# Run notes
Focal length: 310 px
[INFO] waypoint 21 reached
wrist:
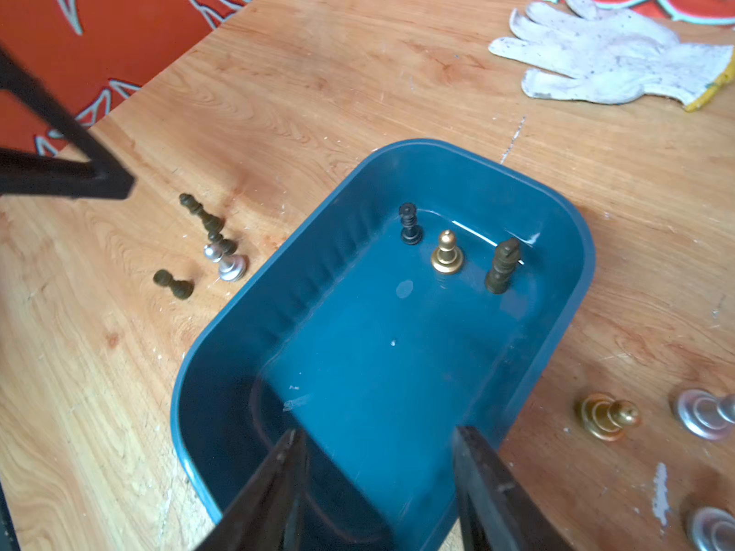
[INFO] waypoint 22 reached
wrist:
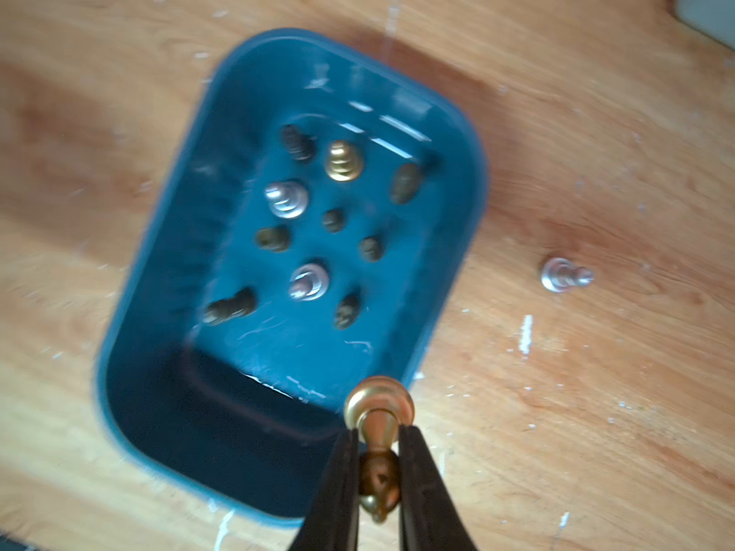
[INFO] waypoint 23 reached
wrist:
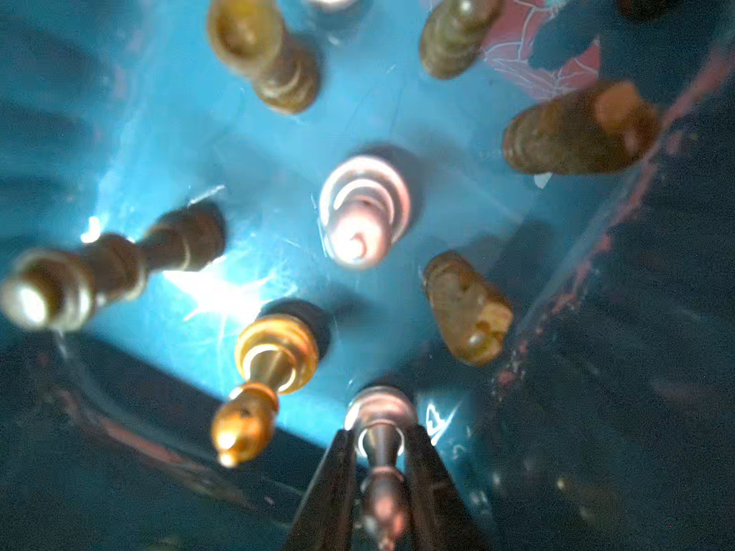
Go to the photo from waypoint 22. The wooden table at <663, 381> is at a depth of 9 inches.
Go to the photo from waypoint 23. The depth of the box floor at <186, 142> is 4 inches.
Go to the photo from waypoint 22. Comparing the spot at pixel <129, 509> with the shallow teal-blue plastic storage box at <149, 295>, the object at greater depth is the spot at pixel <129, 509>.
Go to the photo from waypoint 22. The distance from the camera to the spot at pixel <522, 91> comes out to 9 inches.
